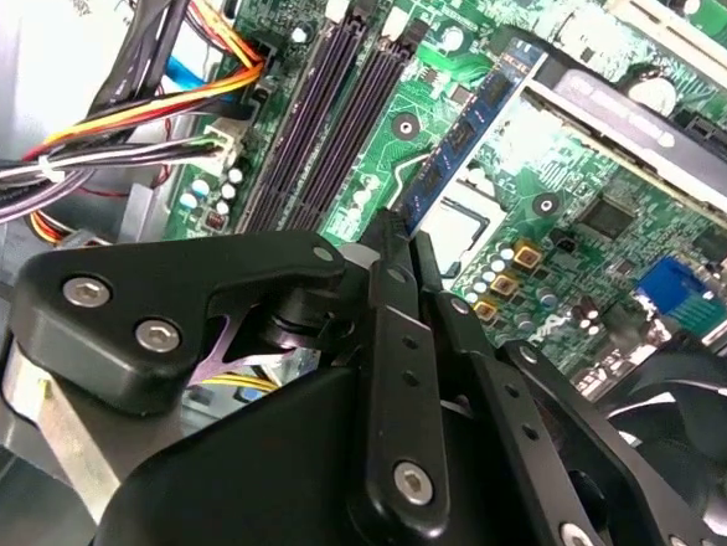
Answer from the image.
- camera to point (x=488, y=463) distance pls
Answer in centimeters. Leave out the unit.
= 8.3
- Give me the direct distance from point (x=114, y=380) to point (x=505, y=417). Answer in centimeters. Leave out the unit.
= 6.4
- Point (x=221, y=370) or point (x=1, y=259): which one is farther away from the camera?
= point (x=1, y=259)
- Depth reading at point (x=452, y=509) (centimeters)? Leave out the unit.
= 7.2
- Could you estimate how far point (x=114, y=380) is from the camera (centimeters)? Leave out the unit.
= 6.8
